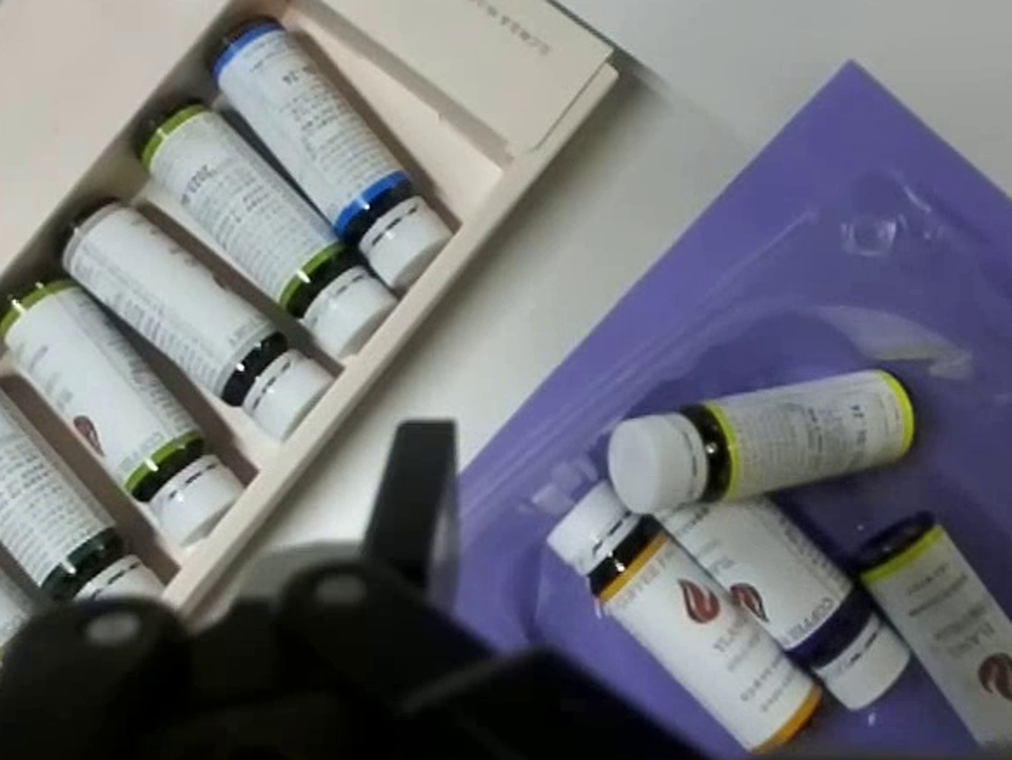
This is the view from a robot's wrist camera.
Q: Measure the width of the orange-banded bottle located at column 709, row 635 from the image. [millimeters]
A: Around 23 mm across.
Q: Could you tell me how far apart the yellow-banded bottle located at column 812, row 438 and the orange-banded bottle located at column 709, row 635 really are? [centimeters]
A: Estimated: 5.4 cm.
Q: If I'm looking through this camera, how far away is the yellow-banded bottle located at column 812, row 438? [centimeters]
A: It's roughly 30.3 cm from the lens.
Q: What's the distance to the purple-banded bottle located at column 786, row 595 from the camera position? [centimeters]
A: Roughly 31.1 cm.
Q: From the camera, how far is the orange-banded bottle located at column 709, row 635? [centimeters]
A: The camera is 31.0 cm from the orange-banded bottle located at column 709, row 635.
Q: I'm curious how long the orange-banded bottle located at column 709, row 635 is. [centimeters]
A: It measures roughly 7.6 cm.
